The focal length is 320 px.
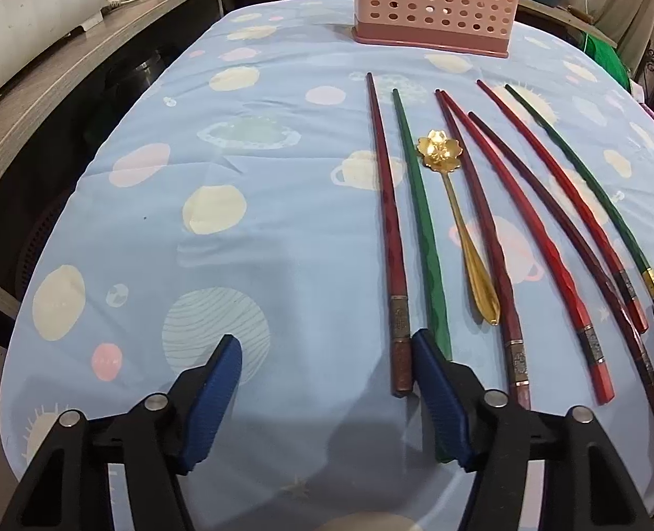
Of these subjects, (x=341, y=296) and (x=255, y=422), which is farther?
(x=341, y=296)

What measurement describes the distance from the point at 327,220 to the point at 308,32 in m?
0.279

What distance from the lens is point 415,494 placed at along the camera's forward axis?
0.092 metres

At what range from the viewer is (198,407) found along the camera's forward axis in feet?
0.250

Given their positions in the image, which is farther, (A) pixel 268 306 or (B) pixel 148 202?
(B) pixel 148 202

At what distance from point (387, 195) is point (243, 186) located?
0.078 m

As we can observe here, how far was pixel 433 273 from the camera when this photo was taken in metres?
0.137

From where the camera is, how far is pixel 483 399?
0.241ft

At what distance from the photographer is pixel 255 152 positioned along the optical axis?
0.182 metres

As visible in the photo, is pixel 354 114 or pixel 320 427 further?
pixel 354 114

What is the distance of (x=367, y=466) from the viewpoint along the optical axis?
0.325ft

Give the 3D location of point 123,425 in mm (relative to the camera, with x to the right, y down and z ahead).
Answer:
(-51, 41, 62)

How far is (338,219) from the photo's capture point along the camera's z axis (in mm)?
155

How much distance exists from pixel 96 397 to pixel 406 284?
0.493 feet

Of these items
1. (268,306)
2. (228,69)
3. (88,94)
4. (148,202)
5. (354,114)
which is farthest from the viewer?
(88,94)

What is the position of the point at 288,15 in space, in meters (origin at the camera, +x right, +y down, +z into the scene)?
(-0.052, -0.344, 0.343)

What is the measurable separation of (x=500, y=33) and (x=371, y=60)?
170 millimetres

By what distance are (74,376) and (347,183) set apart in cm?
17.4

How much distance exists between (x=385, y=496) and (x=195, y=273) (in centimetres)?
12.4

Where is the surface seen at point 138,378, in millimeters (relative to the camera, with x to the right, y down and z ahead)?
(-80, 49, 115)

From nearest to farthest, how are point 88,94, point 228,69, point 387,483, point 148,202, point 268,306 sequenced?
point 387,483, point 268,306, point 148,202, point 228,69, point 88,94

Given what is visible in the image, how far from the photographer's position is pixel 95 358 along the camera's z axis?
11.9 cm

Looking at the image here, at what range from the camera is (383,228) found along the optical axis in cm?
15.1
